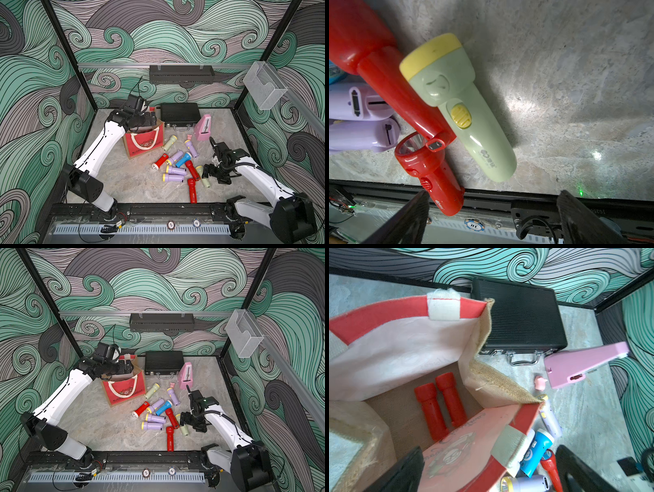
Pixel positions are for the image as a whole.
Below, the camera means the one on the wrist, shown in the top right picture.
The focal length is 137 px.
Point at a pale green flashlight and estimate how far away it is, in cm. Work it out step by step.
Location: (461, 109)
Opposite edges: (421, 45), (515, 170)
Size in the image = √((515 - 421)² + (170 - 45)²) = 156 px
Physical size ≈ 11.4 cm
Distance = focal length × physical size / size in the image = 137 × 11.4 / 156 = 10.0 cm
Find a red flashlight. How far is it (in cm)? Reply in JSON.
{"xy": [394, 84], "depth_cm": 10.7}
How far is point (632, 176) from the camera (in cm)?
14.3
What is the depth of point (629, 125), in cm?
12.1
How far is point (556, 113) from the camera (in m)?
0.130
